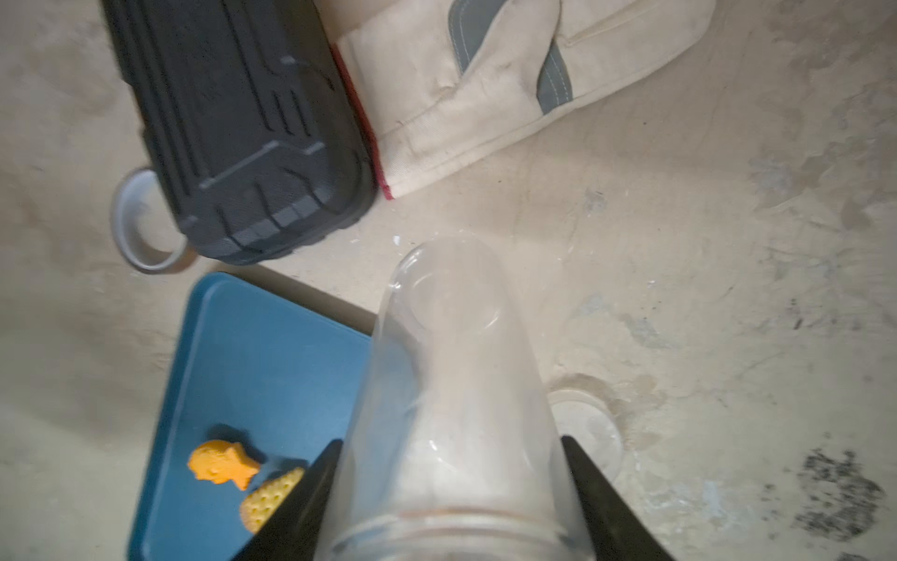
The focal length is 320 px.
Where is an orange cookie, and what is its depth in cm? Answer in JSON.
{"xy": [219, 462], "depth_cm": 27.1}
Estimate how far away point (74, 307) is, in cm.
32.5
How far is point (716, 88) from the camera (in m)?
0.212
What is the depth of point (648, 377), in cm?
22.4
